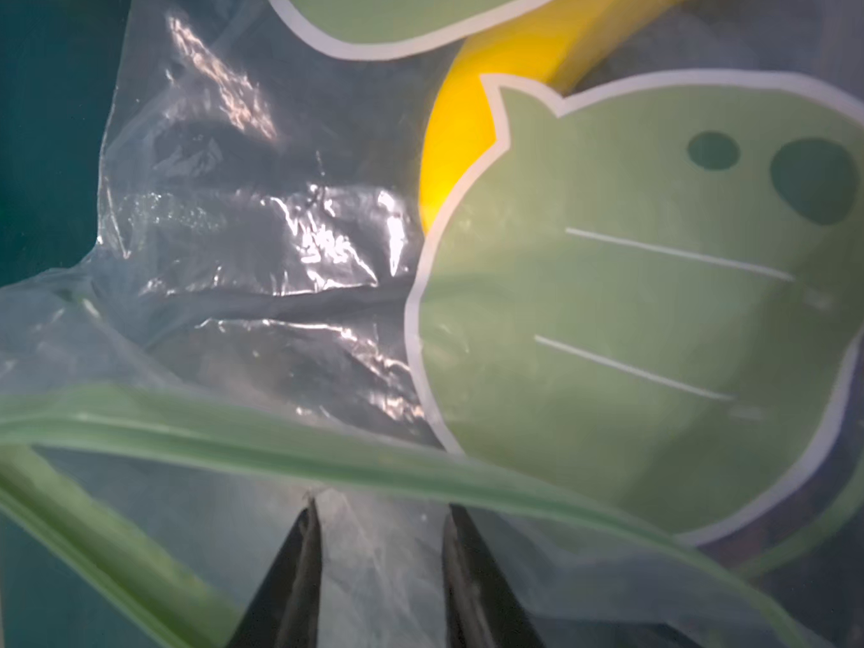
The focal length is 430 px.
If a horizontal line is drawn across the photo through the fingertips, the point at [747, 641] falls below it.
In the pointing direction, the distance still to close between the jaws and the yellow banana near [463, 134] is 2.5 inches.
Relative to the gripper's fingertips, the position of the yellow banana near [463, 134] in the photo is higher.
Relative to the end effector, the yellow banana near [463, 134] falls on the right.
